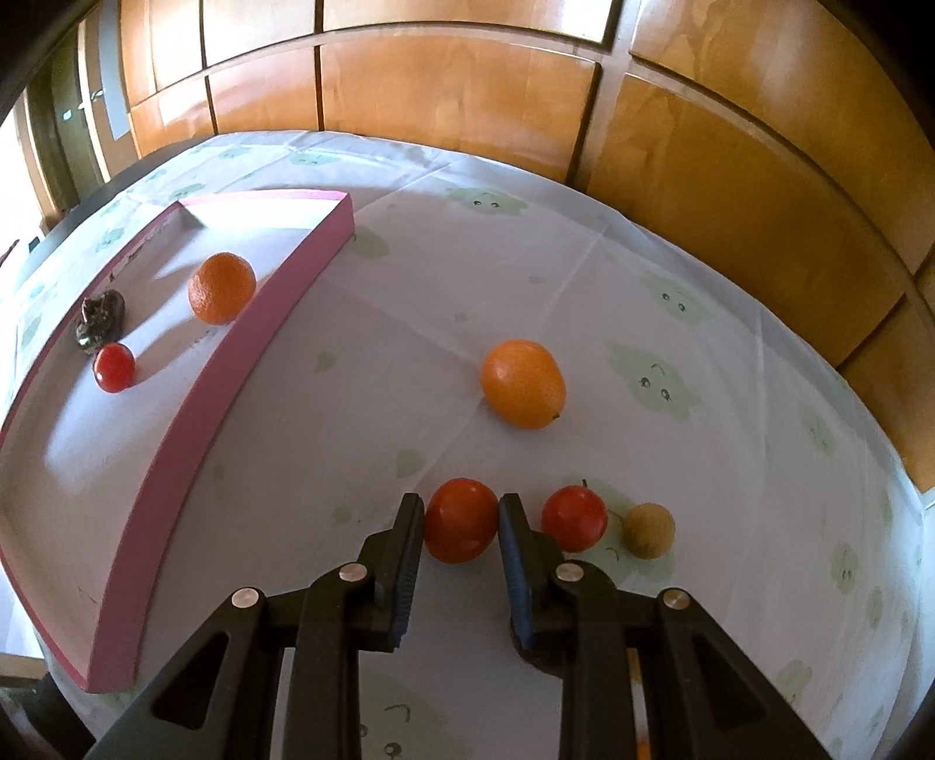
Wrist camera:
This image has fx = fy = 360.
(1) Shove the red-orange tomato near (460, 521) away from the small tan-brown round fruit near (649, 529): does it go left or right in this picture?
Solution: left
(2) Which one, the small tan-brown round fruit near (649, 529) or the red-orange tomato near (460, 521), is not the leftmost of the two?
Solution: the small tan-brown round fruit
